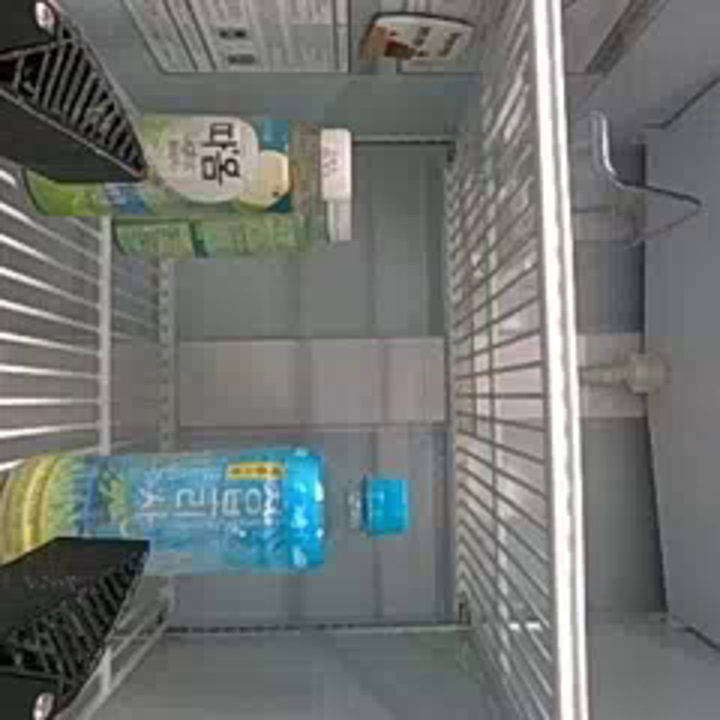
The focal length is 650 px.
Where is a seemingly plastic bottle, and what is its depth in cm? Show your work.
Location: (238, 514)
Opposite edges: (202, 453), (205, 570)
Size in the image = √((205 - 202)² + (570 - 453)²) = 117 px
Actual size ≈ 5.9 cm
Depth = focal length · actual size / size in the image = 650 · 5.9 / 117 = 32.8 cm
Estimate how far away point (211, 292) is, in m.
0.652
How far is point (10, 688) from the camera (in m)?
0.118
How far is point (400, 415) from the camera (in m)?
0.636
